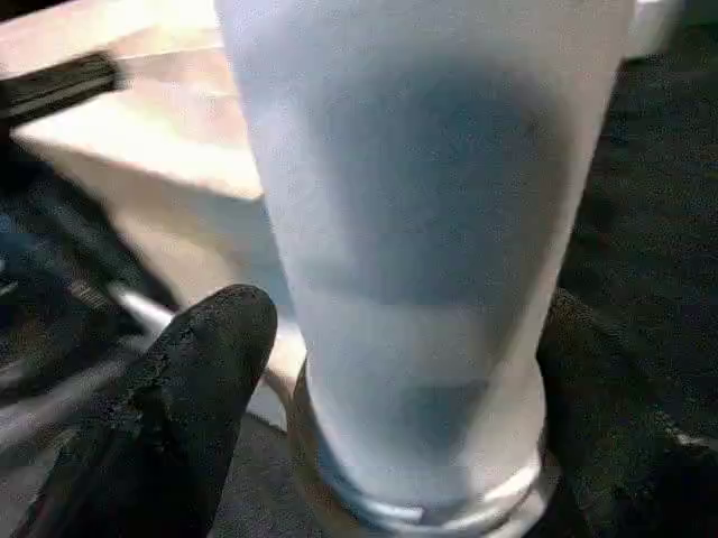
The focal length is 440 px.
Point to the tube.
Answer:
(426, 248)

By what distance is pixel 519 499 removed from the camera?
0.075 meters
